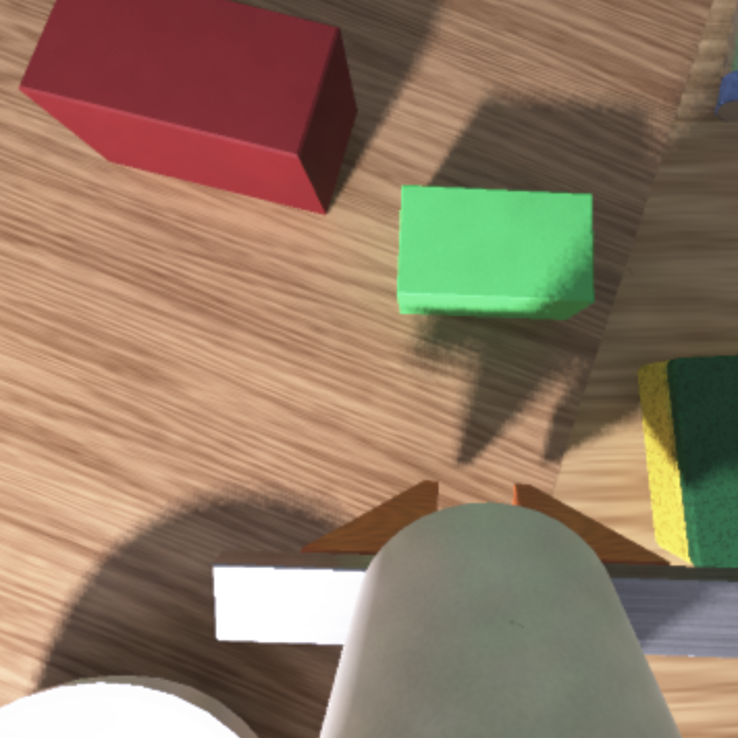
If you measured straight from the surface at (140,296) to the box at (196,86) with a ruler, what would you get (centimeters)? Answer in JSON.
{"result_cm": 7.7}

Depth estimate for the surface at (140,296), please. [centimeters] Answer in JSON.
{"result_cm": 19.6}

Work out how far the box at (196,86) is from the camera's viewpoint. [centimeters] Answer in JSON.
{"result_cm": 15.2}

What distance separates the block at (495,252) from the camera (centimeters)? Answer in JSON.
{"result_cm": 15.2}

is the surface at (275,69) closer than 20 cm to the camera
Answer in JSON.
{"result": true}

